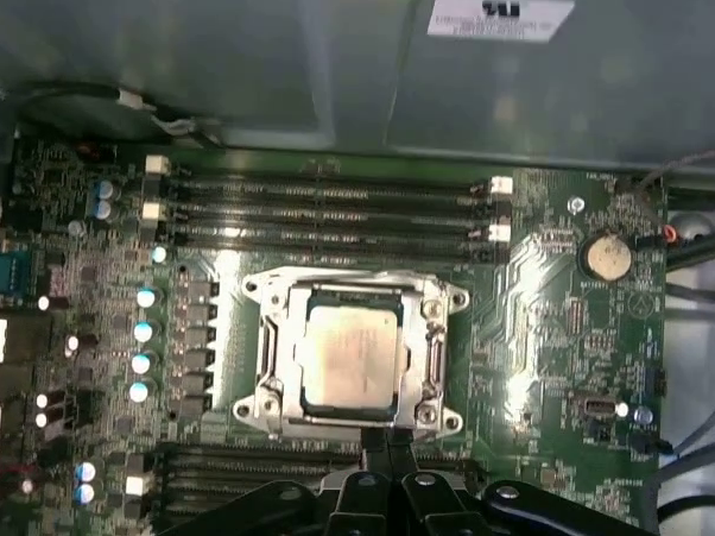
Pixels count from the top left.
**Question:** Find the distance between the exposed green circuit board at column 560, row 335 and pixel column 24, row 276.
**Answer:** 0.243 m

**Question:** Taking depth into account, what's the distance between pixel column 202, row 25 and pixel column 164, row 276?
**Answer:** 0.121 m

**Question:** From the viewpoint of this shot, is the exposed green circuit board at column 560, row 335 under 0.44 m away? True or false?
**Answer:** True

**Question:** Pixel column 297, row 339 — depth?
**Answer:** 0.205 m

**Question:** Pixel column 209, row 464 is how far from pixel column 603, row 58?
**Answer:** 0.210 m

